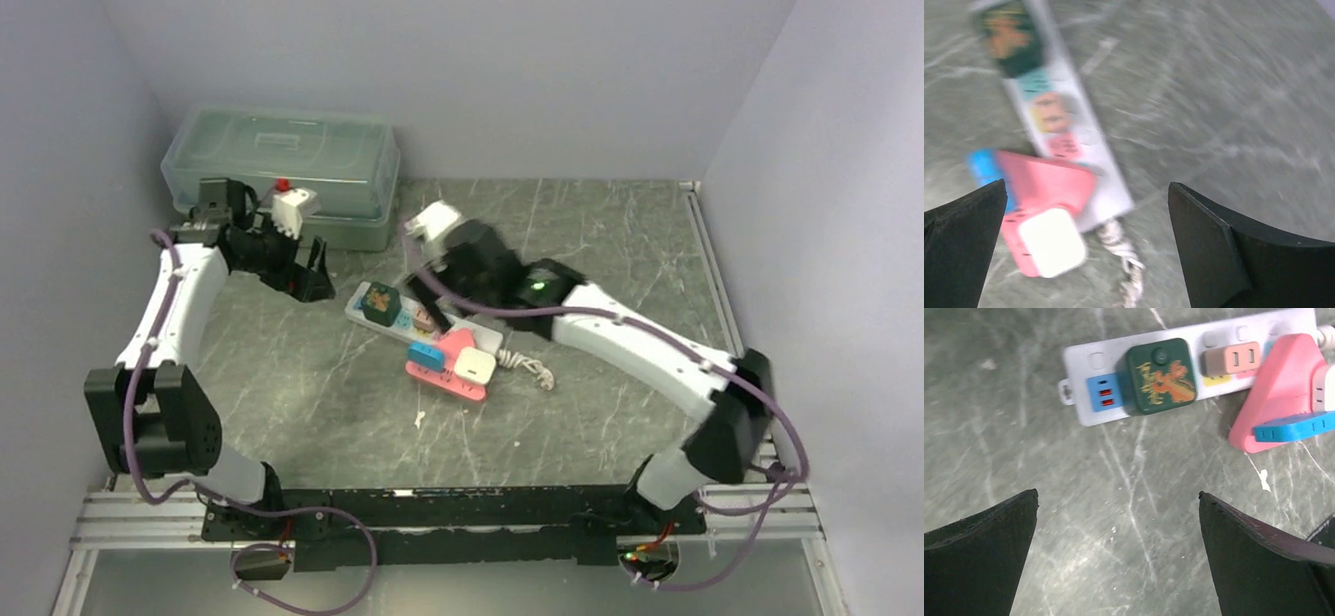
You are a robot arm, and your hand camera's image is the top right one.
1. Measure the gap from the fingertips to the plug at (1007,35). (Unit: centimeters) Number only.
19.7
